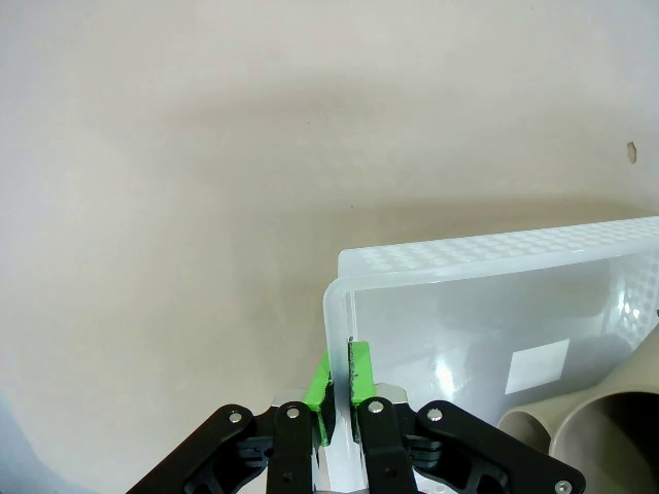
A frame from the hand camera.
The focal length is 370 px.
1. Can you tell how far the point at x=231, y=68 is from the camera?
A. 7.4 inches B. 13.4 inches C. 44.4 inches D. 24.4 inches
A
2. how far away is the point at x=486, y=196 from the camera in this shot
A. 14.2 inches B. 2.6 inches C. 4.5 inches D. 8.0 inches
D
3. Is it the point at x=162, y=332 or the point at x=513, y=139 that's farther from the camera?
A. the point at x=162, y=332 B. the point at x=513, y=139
A
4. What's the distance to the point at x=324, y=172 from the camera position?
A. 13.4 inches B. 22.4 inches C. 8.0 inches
C
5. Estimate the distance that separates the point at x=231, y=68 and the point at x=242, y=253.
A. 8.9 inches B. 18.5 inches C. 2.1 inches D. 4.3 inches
D
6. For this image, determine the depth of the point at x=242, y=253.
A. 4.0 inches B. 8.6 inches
B
